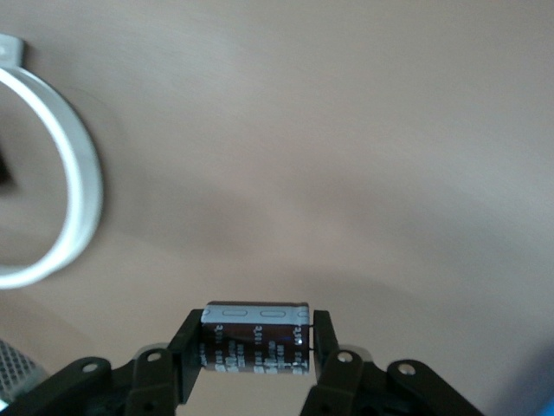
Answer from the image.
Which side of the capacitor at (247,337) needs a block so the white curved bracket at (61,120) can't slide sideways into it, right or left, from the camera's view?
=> left
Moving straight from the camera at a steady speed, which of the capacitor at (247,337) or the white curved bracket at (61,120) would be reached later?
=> the white curved bracket
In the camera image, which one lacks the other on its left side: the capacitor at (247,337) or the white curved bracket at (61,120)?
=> the white curved bracket
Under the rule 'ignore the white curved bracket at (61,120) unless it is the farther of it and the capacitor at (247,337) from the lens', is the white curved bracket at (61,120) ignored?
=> no
